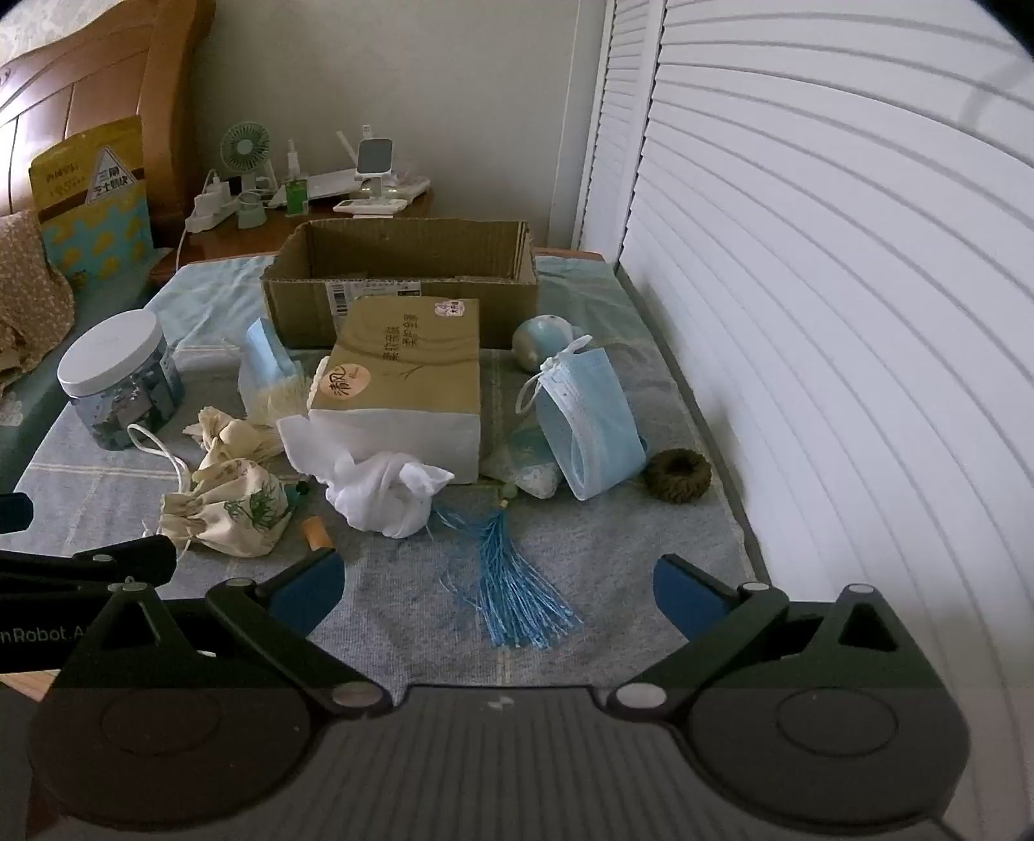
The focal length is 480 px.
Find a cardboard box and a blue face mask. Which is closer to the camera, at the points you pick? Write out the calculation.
Cardboard box: at (331, 261), depth ≈ 44.7 cm
Blue face mask: at (580, 401), depth ≈ 26.7 cm
Comparison: 26.7 < 44.7
Closer: blue face mask
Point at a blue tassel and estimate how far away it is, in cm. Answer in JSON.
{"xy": [522, 609], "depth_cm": 23.4}
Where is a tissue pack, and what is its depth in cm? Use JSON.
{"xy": [400, 383], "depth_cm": 26.1}
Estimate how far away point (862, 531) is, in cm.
18.9
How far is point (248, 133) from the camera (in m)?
0.643
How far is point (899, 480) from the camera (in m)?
0.166
